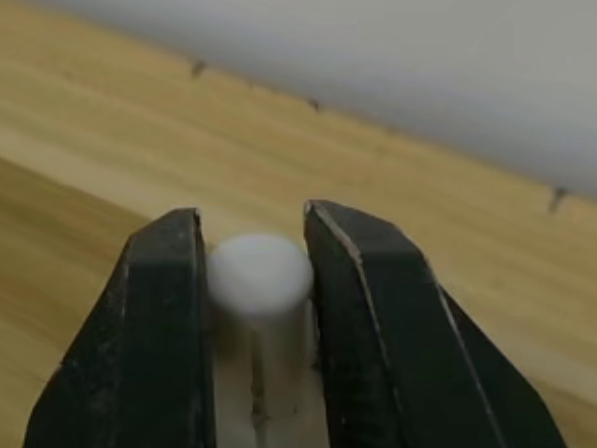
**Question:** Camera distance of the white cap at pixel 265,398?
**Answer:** From where the picture was taken, the white cap at pixel 265,398 is about 9.5 cm away.

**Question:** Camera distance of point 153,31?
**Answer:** From where the picture was taken, point 153,31 is about 23.6 cm away.

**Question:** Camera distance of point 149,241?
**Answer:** From where the picture was taken, point 149,241 is about 8.2 cm away.

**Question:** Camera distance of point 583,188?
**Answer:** From where the picture was taken, point 583,188 is about 22.6 cm away.

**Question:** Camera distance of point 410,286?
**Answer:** From where the picture was taken, point 410,286 is about 7.7 cm away.

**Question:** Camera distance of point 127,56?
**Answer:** From where the picture was taken, point 127,56 is about 21.5 cm away.

